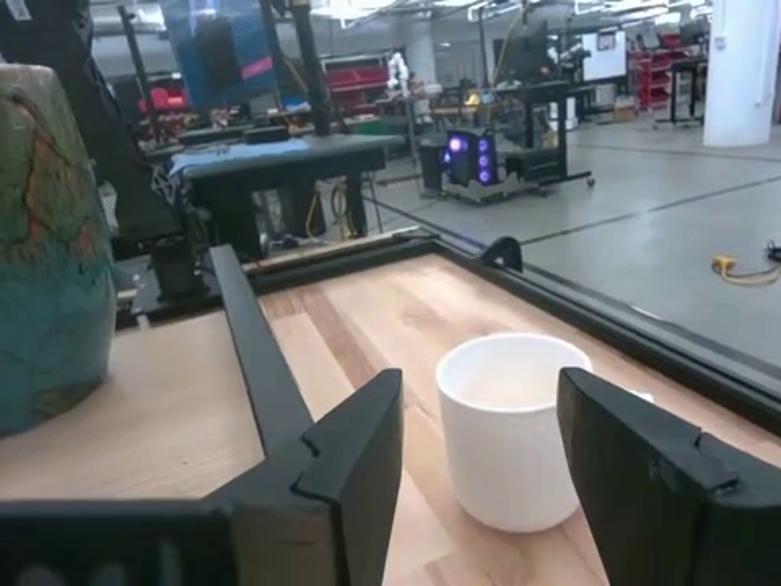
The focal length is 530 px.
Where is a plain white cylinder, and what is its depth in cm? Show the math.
Location: (498, 371)
Opposite edges: (514, 334), (514, 531)
Span in pixels = 531 - 334 = 197 px
True span: about 11.6 cm
Depth = focal length * true span / span in pixels = 530 * 11.6 / 197 = 31.2 cm
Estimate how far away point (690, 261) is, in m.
3.097
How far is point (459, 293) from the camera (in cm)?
66.0
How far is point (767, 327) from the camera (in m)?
2.337
